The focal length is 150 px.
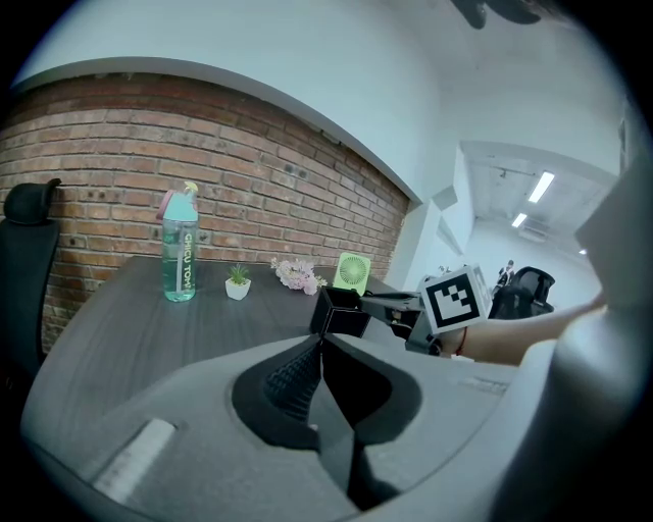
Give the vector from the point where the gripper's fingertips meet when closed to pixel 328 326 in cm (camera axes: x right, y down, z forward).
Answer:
(0.0, 7.3, 16.2)

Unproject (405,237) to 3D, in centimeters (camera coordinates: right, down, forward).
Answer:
(74.3, -19.9, 129.9)

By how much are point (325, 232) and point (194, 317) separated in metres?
0.71

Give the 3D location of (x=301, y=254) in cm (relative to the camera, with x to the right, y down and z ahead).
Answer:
(-11.8, -2.3, 80.2)

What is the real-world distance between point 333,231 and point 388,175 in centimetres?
53.3

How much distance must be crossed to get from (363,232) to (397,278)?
0.63 metres

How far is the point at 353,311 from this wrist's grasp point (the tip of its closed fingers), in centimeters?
17.1

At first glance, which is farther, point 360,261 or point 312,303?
point 360,261

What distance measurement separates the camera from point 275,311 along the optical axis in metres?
0.39

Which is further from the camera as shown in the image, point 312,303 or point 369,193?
point 369,193

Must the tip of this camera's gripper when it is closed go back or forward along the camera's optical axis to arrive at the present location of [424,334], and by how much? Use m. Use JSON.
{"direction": "forward", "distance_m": 0.056}

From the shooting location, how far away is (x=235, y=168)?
495 millimetres

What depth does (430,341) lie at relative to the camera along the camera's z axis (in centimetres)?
16.2

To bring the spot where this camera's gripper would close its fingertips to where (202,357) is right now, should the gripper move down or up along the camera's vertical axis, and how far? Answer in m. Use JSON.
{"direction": "down", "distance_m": 0.114}

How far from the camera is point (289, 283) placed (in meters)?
0.53

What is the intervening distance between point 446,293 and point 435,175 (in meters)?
1.43

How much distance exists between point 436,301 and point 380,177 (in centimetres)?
103.8

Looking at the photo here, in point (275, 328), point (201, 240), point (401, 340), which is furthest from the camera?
point (201, 240)

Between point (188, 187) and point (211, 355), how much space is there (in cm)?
33.6

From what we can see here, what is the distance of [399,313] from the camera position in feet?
0.67

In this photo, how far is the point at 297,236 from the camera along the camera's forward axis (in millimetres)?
752

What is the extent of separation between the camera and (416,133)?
0.84 m

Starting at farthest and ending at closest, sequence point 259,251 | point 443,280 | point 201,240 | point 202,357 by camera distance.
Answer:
point 259,251 > point 201,240 > point 202,357 > point 443,280

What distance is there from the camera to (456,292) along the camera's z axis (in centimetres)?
13.7

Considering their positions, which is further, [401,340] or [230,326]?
[401,340]

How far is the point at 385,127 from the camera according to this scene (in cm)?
66.6

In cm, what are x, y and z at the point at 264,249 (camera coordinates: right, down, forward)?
(-27.0, -4.4, 67.7)
